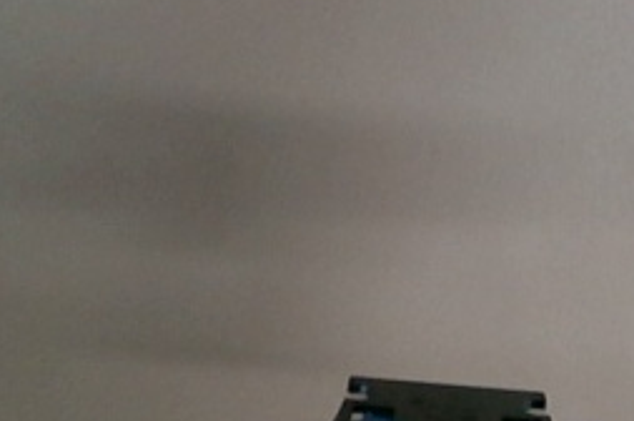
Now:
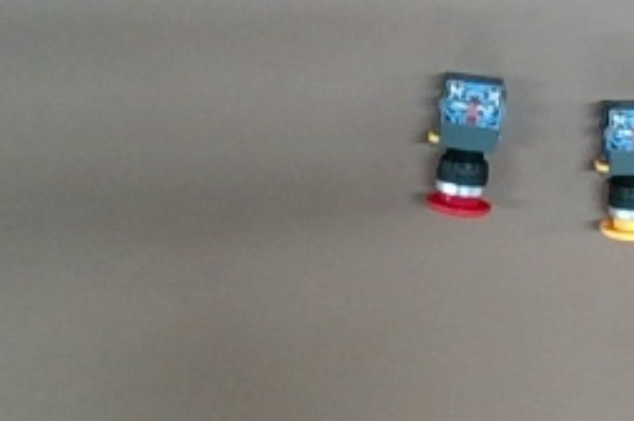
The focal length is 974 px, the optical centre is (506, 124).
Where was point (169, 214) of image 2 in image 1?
out of view
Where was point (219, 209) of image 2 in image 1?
out of view
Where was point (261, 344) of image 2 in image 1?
out of view
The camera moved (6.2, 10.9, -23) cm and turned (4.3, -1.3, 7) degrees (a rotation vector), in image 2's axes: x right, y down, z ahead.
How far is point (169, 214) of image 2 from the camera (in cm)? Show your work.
Same point in image 1: out of view, so can't triangulate
Estimated depth ≈ 56.8 cm
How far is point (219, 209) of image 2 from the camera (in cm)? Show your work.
Same point in image 1: out of view, so can't triangulate
Estimated depth ≈ 56.8 cm
